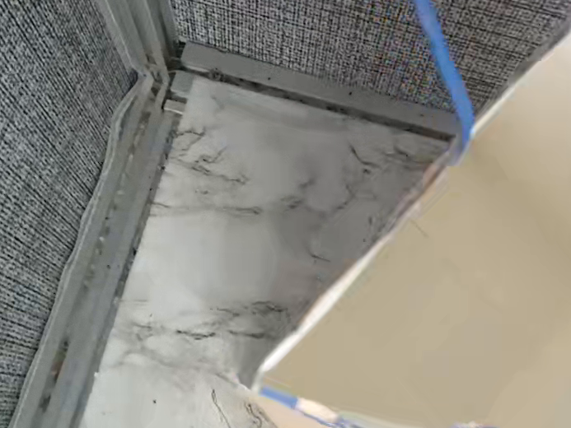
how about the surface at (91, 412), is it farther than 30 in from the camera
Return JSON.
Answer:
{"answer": false}
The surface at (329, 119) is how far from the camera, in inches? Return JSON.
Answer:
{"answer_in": 19.0}
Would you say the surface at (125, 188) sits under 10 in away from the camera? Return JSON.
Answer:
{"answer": false}
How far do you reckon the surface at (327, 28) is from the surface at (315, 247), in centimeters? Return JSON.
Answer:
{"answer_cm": 17.5}
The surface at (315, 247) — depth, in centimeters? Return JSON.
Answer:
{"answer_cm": 44.5}
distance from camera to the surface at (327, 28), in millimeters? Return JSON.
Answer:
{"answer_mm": 471}
